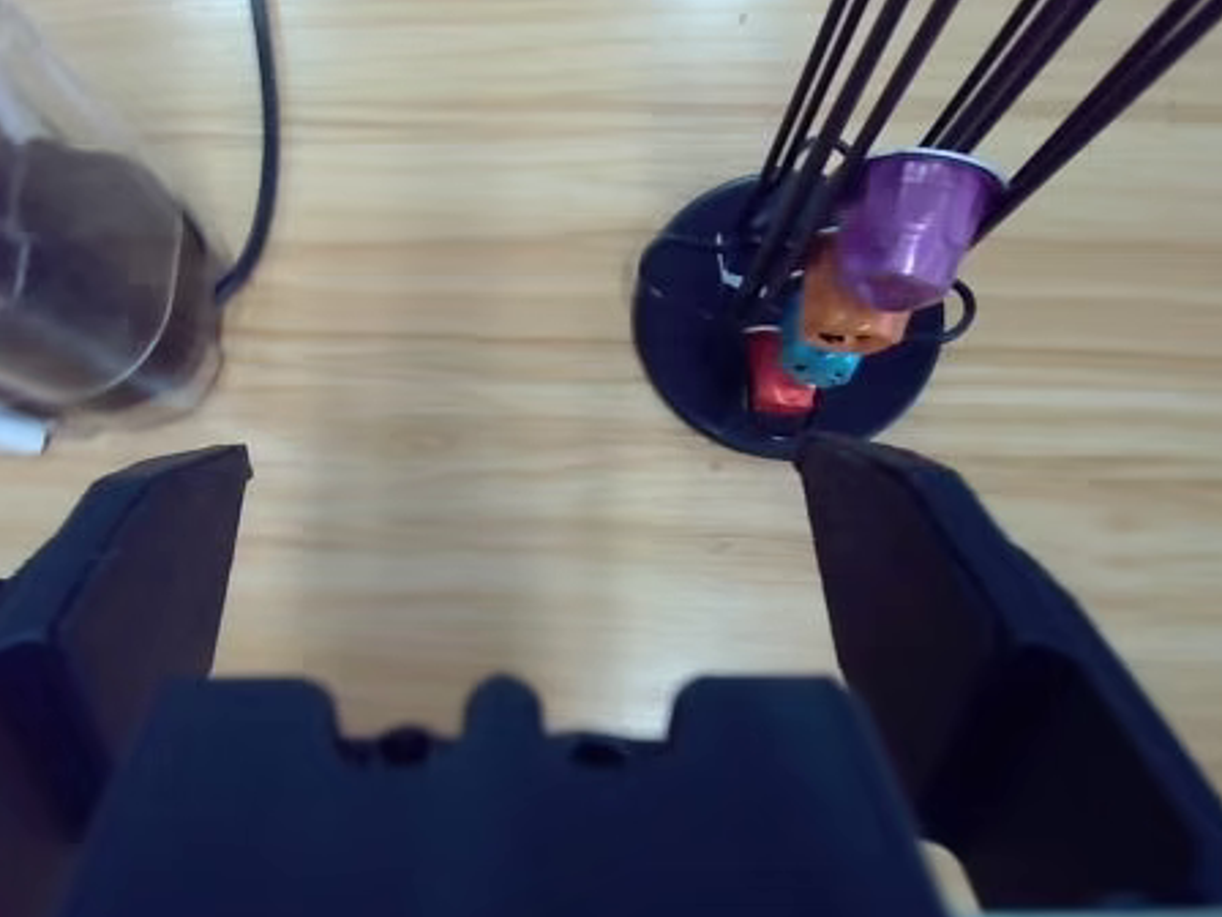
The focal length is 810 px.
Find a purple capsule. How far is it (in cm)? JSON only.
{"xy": [923, 206], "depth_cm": 17.2}
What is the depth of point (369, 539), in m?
0.306
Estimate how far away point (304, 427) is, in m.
0.315
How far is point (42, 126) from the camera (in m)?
0.205
